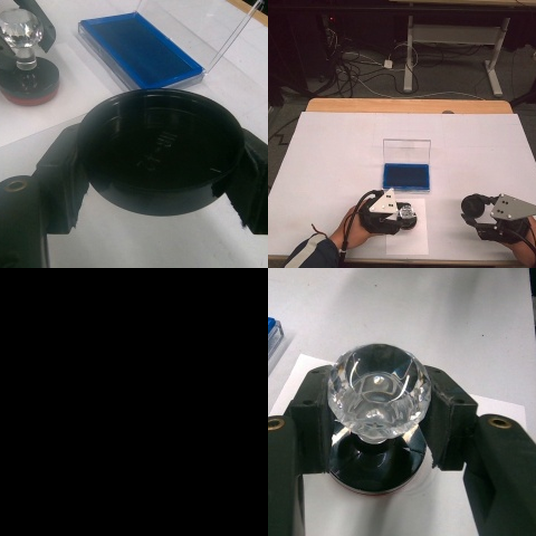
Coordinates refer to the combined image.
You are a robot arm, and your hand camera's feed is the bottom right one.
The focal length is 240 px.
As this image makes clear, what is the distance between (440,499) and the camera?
4.91 inches

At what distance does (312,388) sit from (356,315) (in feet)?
0.403

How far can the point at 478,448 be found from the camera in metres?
0.073

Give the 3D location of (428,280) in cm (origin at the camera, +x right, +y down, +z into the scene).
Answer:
(2.2, -10.7, 22.1)

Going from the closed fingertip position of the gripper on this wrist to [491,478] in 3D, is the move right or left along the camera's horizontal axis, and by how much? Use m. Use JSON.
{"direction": "right", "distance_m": 0.035}

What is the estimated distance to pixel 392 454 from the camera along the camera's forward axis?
3.99 inches

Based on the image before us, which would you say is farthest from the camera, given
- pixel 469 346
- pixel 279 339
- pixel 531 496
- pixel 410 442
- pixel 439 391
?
pixel 469 346

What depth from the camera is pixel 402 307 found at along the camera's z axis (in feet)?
0.647

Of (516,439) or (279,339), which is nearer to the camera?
(516,439)

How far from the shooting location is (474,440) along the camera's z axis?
7.6cm

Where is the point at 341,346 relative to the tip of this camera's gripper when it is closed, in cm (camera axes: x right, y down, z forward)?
(-3.0, -3.5, 6.0)

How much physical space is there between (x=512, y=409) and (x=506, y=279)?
0.457 ft

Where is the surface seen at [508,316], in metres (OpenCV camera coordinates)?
(0.083, -0.068, 0.208)

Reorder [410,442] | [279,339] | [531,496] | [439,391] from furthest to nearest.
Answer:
[279,339]
[410,442]
[439,391]
[531,496]

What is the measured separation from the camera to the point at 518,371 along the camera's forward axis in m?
0.178

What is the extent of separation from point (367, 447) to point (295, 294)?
0.162 meters

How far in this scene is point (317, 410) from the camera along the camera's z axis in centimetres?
7.2

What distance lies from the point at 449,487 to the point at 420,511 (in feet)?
0.065

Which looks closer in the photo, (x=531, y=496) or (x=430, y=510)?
(x=531, y=496)

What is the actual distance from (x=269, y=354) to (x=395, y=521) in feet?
0.421

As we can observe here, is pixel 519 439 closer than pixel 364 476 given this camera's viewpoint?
Yes

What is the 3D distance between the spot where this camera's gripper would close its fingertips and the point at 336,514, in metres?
0.061

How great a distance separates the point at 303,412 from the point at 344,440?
0.032m

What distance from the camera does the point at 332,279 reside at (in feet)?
0.678

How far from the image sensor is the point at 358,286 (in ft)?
0.675

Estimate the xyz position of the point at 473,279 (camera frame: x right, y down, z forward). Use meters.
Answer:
(0.062, -0.110, 0.229)

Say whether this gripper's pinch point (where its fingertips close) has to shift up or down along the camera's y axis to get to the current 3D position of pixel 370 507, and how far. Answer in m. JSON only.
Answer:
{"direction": "down", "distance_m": 0.056}
